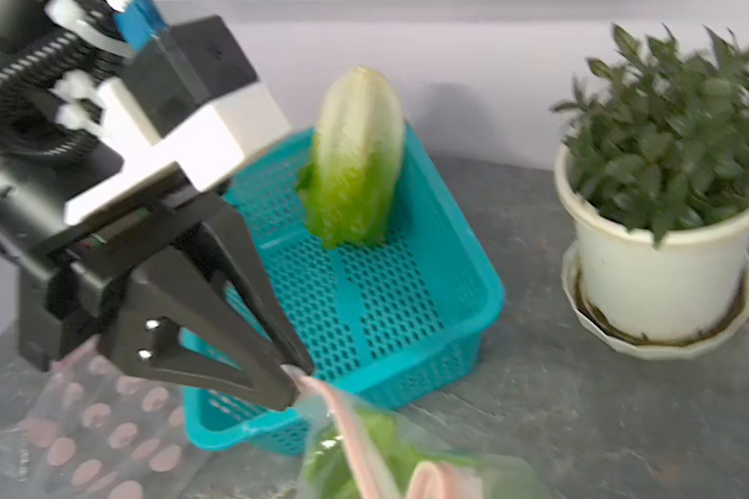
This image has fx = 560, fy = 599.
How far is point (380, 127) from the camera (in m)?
0.58
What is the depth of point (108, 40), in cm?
20.3
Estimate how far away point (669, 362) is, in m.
0.48
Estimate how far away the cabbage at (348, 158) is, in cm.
59.0
